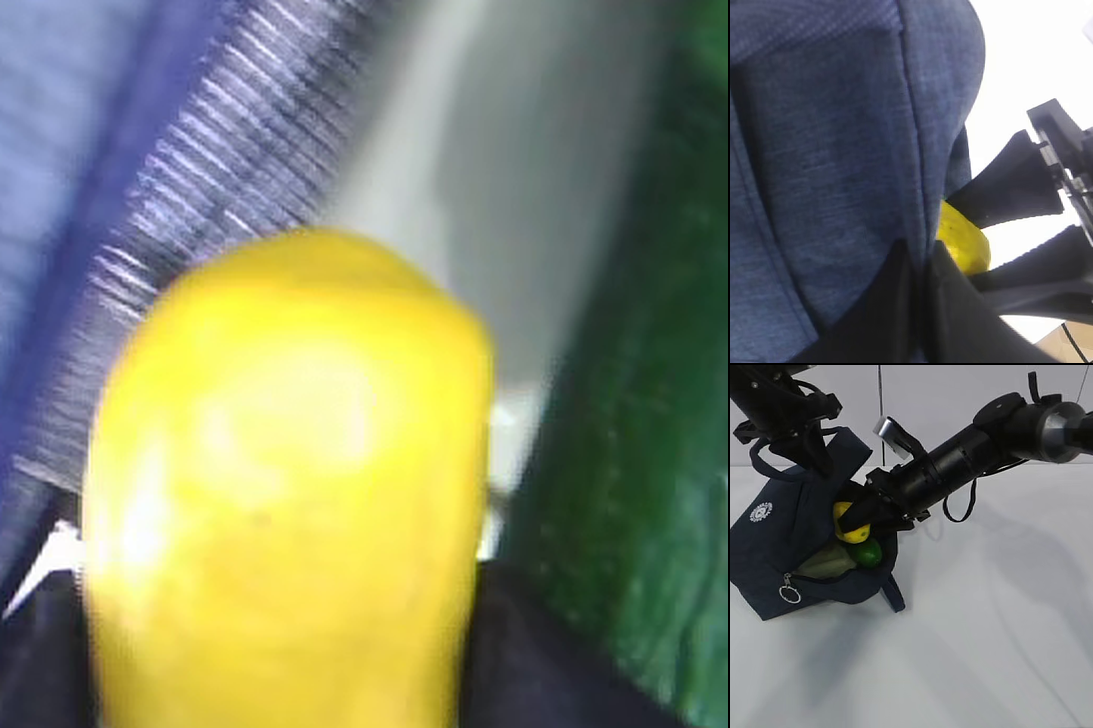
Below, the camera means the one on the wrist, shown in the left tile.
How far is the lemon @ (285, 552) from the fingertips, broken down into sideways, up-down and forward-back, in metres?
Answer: 0.002 meters right, 0.018 meters up and 0.011 meters back, relative to the hand.
